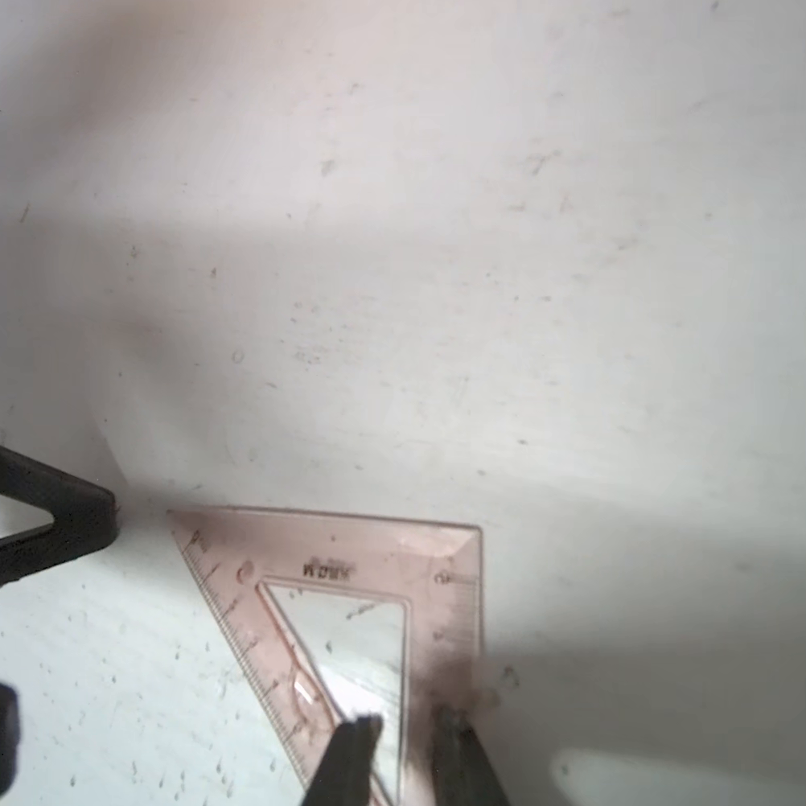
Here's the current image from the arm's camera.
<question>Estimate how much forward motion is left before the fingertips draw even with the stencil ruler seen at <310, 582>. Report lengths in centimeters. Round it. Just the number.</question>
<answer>3</answer>
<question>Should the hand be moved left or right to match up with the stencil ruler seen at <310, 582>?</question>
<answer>left</answer>
